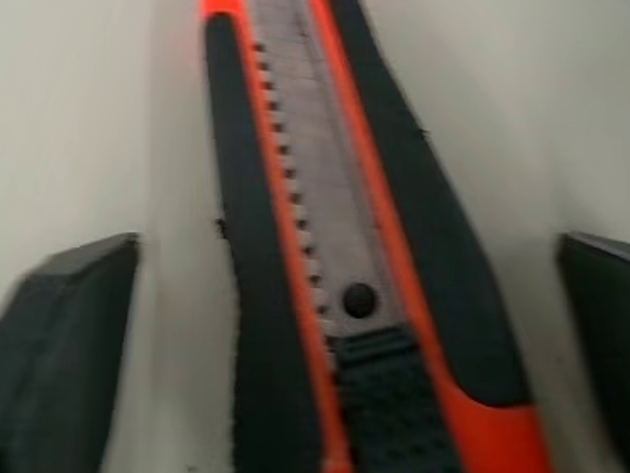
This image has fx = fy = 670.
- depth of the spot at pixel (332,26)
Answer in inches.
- About 4.5 inches
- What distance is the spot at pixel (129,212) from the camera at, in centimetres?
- About 11.3 centimetres
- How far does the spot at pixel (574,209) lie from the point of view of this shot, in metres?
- About 0.107 metres
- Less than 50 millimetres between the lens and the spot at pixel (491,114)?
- Nope
